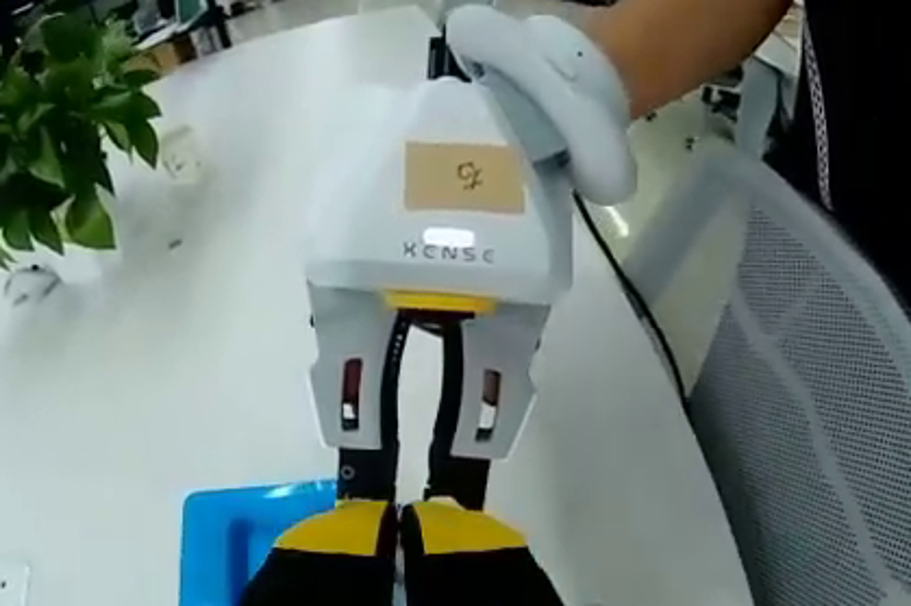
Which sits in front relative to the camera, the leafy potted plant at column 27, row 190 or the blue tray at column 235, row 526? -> The nearer one is the blue tray.
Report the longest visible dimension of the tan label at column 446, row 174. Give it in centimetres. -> It's 2.5 centimetres long.
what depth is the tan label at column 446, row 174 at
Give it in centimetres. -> Roughly 9.3 centimetres.
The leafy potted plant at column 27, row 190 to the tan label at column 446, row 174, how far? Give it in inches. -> 20.1 inches
